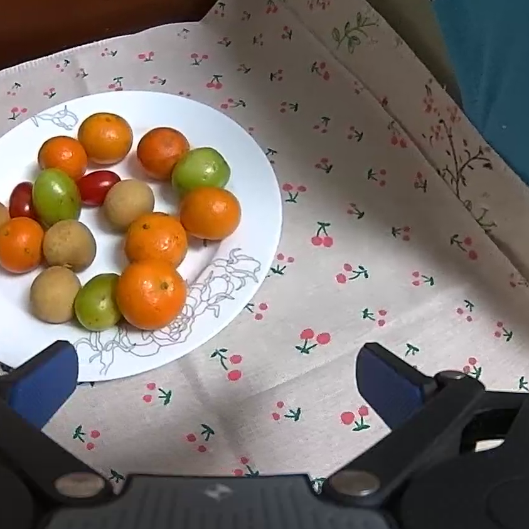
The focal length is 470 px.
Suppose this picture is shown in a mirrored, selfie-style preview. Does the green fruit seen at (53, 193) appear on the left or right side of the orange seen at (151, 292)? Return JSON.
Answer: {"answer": "right"}
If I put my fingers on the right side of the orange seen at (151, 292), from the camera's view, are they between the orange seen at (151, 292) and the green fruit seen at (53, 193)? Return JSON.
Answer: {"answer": "no"}
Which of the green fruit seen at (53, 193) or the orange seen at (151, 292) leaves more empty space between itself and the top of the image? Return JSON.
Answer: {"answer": "the orange"}
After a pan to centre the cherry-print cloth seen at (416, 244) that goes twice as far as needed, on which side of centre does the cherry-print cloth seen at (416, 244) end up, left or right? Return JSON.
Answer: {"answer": "left"}
